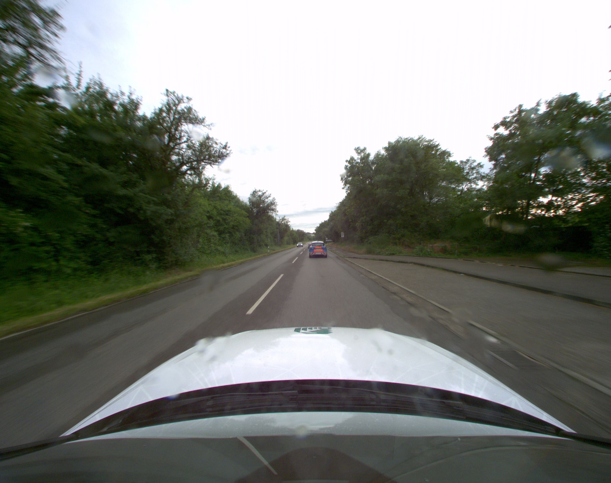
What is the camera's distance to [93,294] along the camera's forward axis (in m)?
7.91

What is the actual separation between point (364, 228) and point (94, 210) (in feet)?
78.4

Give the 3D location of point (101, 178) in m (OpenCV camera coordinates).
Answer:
(-9.02, -2.61, 9.88)

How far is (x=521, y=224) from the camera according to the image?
1699 centimetres

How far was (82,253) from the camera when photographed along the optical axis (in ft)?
32.6

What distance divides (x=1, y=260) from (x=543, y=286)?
52.9 ft

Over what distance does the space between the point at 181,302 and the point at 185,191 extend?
9.21 metres

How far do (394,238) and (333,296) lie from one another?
57.6 feet

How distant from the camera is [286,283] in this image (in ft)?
27.3

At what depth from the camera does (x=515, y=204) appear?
679 inches

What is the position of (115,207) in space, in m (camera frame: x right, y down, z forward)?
(-9.98, -1.66, 11.73)

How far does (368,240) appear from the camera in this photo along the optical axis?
26.6 m

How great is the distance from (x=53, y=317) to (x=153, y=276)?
655 cm

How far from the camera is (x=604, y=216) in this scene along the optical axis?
12681 mm

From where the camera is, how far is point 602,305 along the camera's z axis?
4657 millimetres

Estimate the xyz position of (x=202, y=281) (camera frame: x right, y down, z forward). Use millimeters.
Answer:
(-4709, 1801, 10020)

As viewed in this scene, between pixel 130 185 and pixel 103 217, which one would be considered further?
pixel 130 185

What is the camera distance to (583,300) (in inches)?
196

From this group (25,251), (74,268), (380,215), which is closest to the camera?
(25,251)

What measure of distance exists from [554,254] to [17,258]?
2787 centimetres

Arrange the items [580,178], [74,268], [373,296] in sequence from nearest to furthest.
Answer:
[373,296] → [74,268] → [580,178]

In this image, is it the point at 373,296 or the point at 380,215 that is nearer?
the point at 373,296

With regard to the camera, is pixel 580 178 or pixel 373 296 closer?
pixel 373 296
